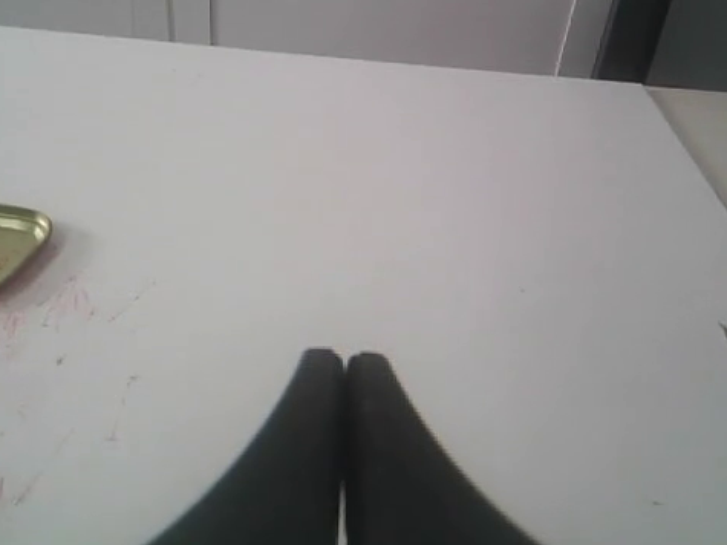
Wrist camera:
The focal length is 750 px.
**How far into the scene is the spot at (430, 137), counting from the camera, in cm?**
Approximately 60 centimeters

**I need the actual distance from the spot at (430, 137) to the spot at (35, 11), not the on-screen one. I need it in cm.**
Approximately 56 centimeters

**Say the depth of the spot at (224, 178). I need it in cm.**
Approximately 53 centimeters

**How far back is the spot at (570, 140) relative to the spot at (612, 360), as seen by the camera, in cm?**
Approximately 19 centimeters

